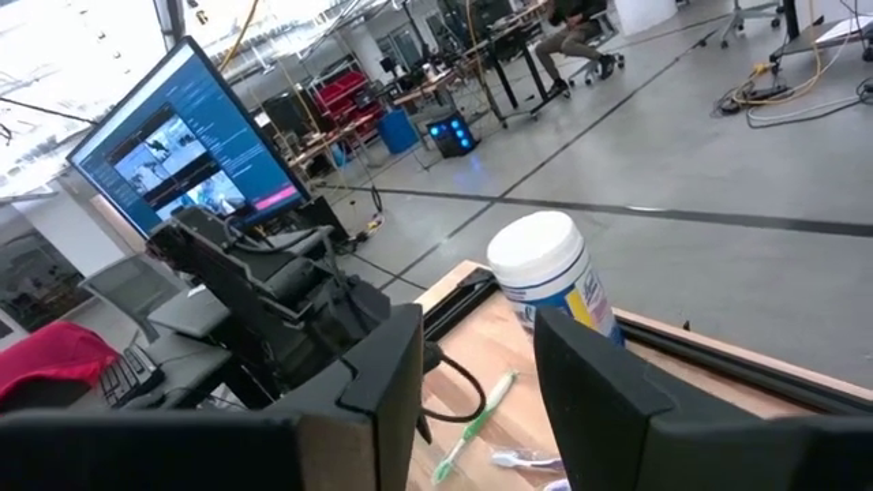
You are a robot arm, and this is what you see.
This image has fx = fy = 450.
sideways move needed to align with the white Lysol wipes canister at x=538, y=251?
A. left: 9.5 cm B. right: 9.5 cm
Answer:
B.
Distance from the jaw tips to the white Lysol wipes canister at x=538, y=251 along the approach axis?
A. 8.6 cm B. 34.6 cm C. 17.3 cm
Answer:
B.
